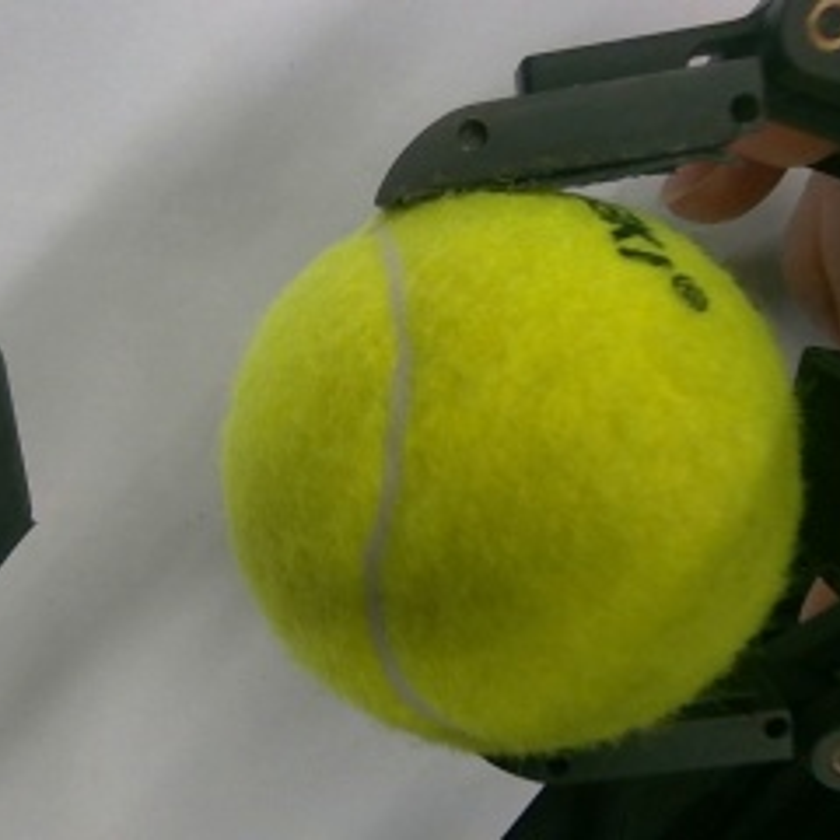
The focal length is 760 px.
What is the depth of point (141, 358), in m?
0.158
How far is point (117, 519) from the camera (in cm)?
16.2
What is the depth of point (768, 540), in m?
0.078
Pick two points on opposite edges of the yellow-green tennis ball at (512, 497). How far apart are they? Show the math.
Real span: about 6.2 cm
Endpoints: (512, 197), (512, 754)
Span in the image = 754 - 197 = 557 px
